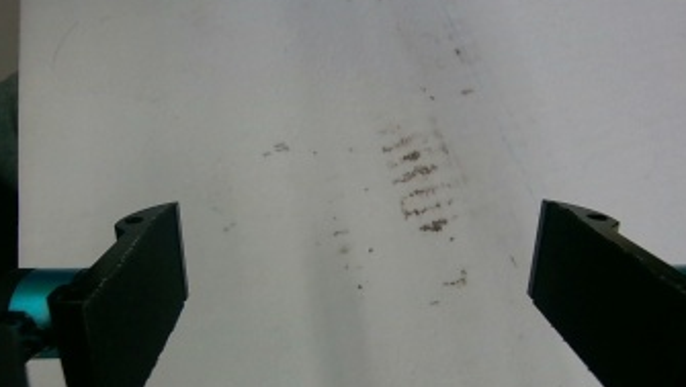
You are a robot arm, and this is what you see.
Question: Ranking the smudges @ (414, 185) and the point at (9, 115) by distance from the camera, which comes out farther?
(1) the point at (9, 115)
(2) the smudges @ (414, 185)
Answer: 1

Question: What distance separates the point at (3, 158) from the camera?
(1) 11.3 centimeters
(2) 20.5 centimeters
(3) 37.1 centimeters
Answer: 3

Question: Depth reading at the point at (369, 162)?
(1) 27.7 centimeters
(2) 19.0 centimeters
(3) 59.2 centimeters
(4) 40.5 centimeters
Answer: 1

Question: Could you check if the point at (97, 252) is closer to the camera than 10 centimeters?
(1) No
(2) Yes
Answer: 1

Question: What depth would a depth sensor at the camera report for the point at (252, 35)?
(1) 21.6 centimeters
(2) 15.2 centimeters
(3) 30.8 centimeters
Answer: 3

